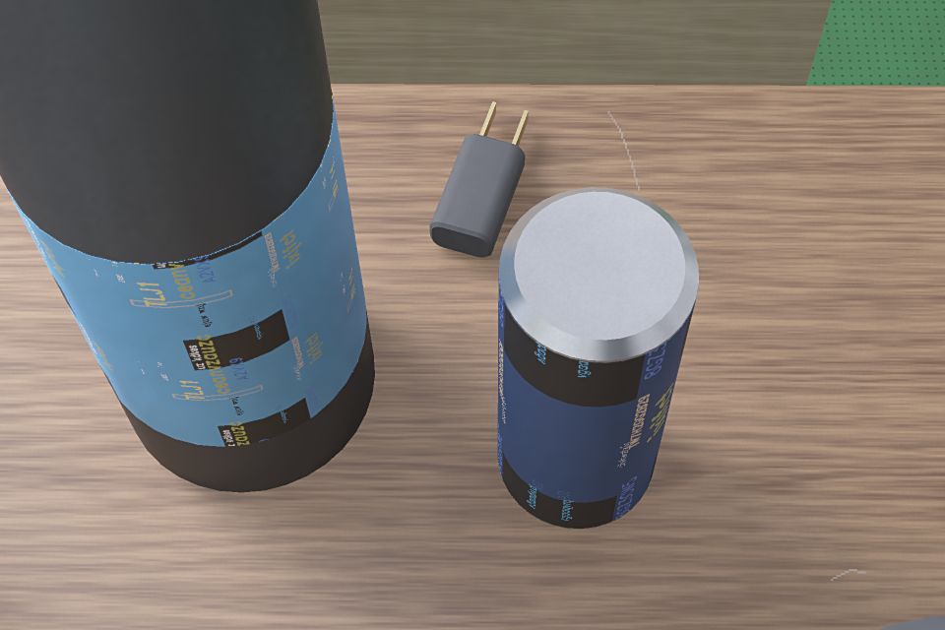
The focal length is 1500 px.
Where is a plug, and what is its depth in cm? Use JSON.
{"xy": [478, 191], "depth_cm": 54.4}
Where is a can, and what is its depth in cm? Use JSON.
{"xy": [589, 351], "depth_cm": 38.5}
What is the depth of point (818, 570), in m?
0.493
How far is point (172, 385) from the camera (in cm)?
43.5
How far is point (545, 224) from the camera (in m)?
0.400
